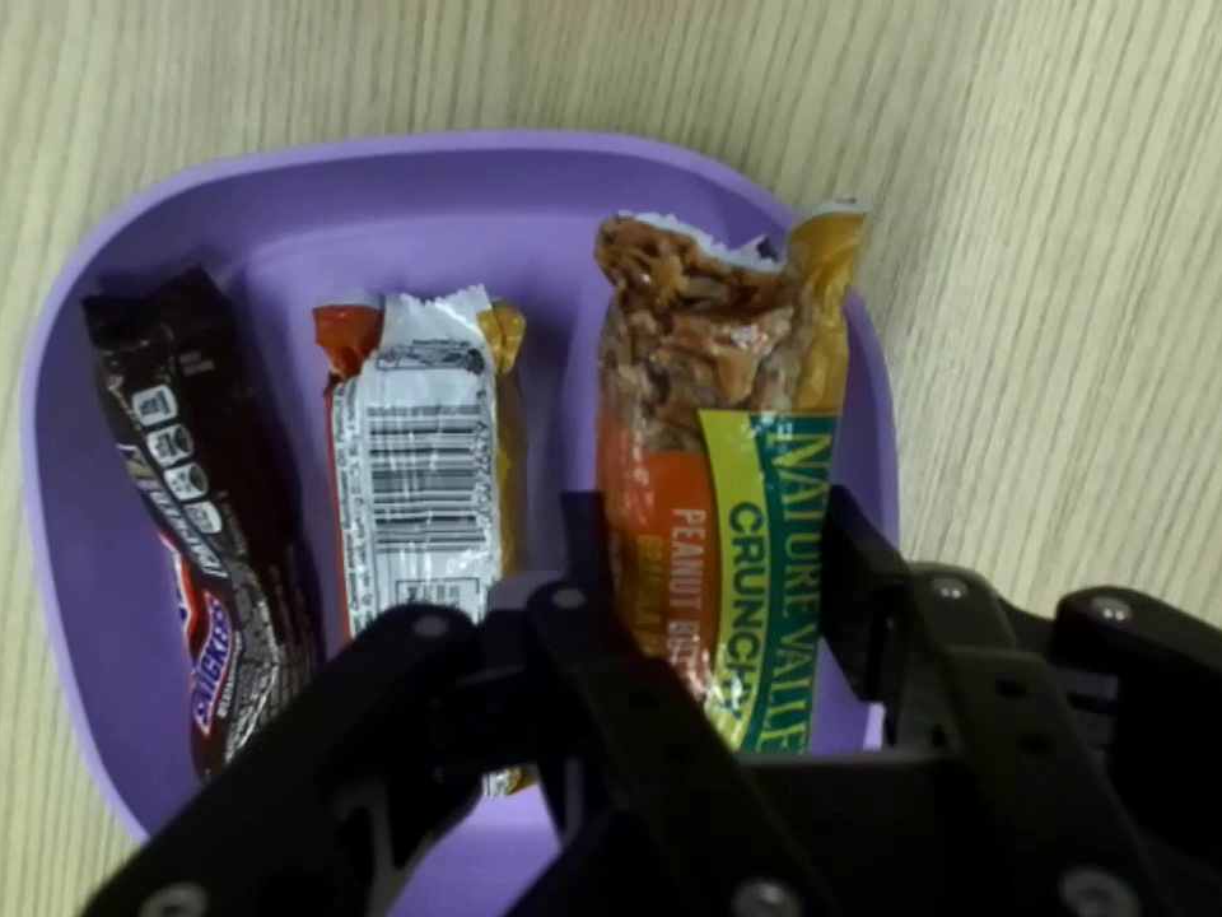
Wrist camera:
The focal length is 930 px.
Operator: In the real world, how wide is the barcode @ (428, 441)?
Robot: 1.0 inches
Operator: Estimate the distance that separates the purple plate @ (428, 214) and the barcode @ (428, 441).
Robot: 2.1 inches
